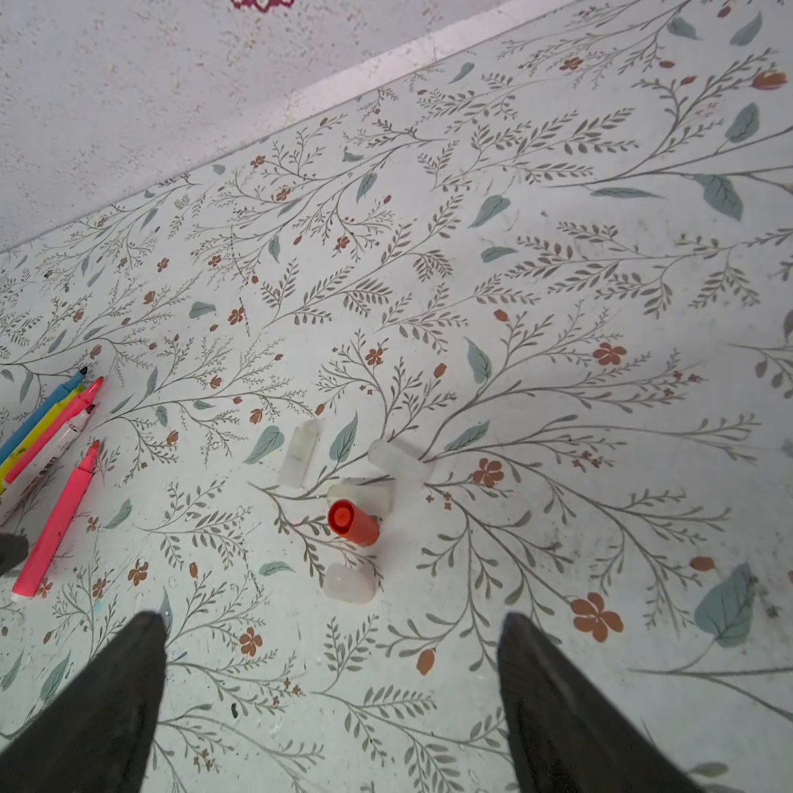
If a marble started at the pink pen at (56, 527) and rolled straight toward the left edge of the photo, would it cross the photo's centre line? No
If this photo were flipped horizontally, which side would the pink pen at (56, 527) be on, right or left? Right
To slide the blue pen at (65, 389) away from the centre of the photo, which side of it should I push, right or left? Right
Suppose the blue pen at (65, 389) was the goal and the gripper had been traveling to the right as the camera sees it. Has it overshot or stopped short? Overshot
